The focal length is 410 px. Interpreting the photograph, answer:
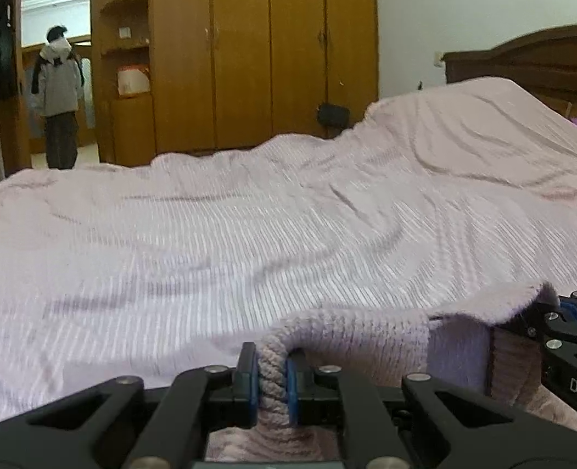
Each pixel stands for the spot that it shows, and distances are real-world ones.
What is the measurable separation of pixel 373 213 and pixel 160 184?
2.129 ft

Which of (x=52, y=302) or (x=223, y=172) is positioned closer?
(x=52, y=302)

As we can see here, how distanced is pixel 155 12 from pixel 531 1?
239.7cm

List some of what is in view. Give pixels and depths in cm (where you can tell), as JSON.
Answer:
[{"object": "bed", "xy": [208, 243], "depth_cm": 73.0}, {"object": "sweater", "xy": [351, 336]}]

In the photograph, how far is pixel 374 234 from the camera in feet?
2.487

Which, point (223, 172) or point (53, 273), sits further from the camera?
point (223, 172)

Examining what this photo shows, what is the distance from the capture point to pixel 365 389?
9.3 centimetres

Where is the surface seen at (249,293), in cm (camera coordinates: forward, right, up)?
(56.4, -5.4, -8.1)

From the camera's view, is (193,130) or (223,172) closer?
(223,172)

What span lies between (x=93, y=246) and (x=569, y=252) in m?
0.867

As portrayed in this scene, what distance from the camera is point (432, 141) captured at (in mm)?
1334

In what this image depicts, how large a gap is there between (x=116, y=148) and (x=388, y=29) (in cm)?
229.3

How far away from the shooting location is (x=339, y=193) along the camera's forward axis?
100.4 cm

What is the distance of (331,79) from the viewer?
3100 millimetres

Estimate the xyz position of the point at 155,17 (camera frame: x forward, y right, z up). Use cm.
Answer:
(254.6, -92.3, 156.8)

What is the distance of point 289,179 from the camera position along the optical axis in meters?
1.216

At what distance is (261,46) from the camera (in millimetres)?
2854

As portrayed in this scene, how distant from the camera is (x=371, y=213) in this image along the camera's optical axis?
0.850m
